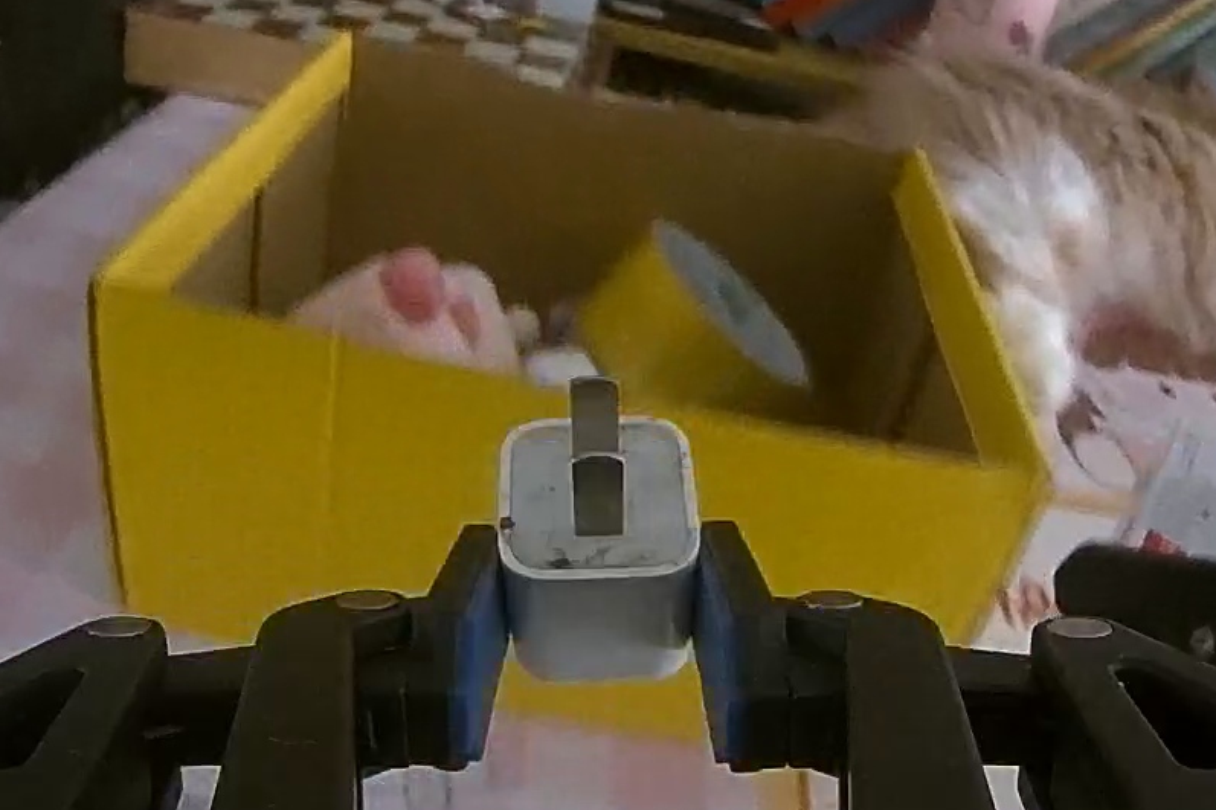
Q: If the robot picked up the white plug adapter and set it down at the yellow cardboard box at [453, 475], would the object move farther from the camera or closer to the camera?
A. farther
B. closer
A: A
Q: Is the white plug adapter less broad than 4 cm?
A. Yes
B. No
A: A
